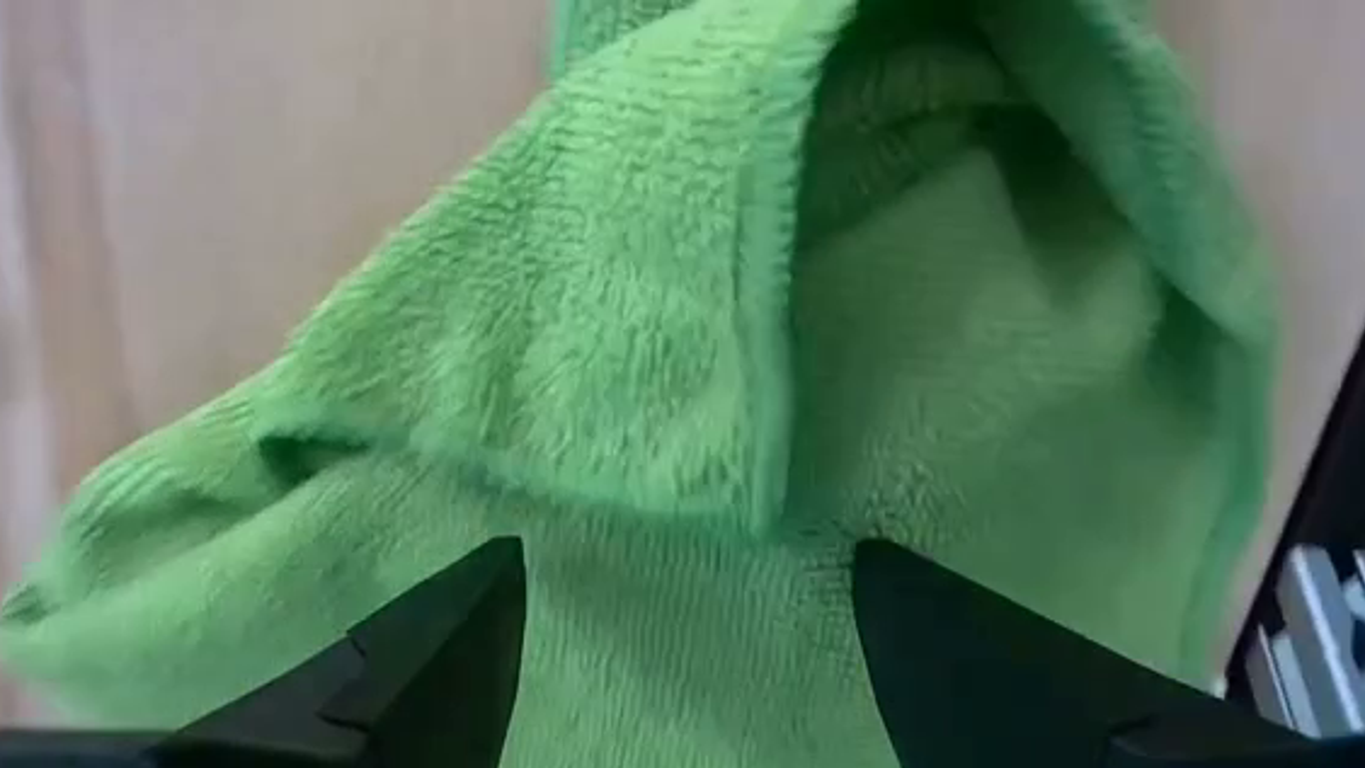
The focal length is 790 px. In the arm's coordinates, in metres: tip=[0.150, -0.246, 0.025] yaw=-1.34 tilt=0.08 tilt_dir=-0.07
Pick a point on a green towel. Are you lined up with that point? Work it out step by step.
Green towel: at (820, 415)
Going straight down, the gripper lands at: (690, 537)
Gap right in the image ~ 0.021 m
Gap up in the image ~ 0.018 m
Image right, in the arm's axes = (cos(yaw), sin(yaw)) = (cos(-1.34), sin(-1.34)) = (0.229, -0.973)
Image up, in the arm's axes = (-sin(yaw), cos(yaw)) = (0.973, 0.229)
Move = gap right * image right + gap up * image up = 0.021 * (0.229, -0.973) + 0.018 * (0.973, 0.229) = (0.022, -0.016) m
New position = tip + move = (0.150, -0.246) + (0.022, -0.016) = (0.172, -0.262) m
Distance to move = sqrt(0.022**2 + (-0.016)**2) = 0.027 m
Lined up (within 0.02 m)? 0.027 >= 0.02, so no
